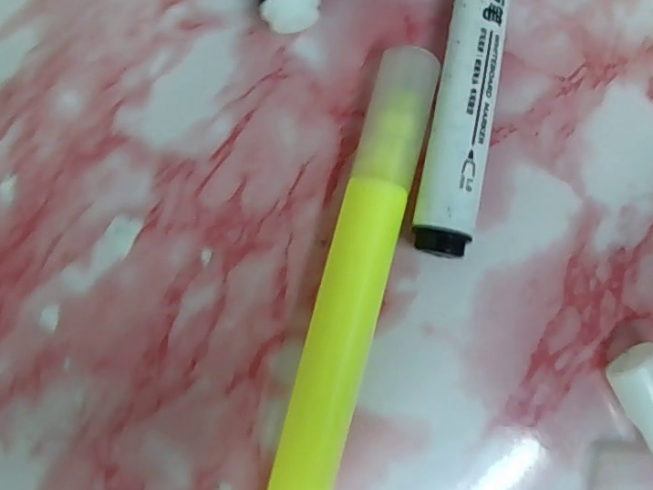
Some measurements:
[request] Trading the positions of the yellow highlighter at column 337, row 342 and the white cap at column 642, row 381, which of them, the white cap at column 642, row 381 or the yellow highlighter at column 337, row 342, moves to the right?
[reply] the yellow highlighter
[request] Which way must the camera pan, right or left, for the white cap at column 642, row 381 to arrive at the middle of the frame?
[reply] right
